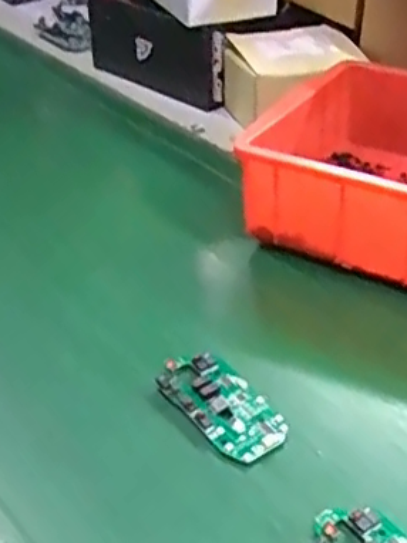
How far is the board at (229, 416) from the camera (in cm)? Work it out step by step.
Edge pixels: (169, 359), (266, 455)
Actual span ~ 8.5 cm
Span in the image = sqrt((266 - 169)**2 + (455 - 359)**2) = 136 px
Focal length ~ 800 px
Distance = focal length * actual span / span in the image = 800 * 8.5 / 136 = 50.0 cm
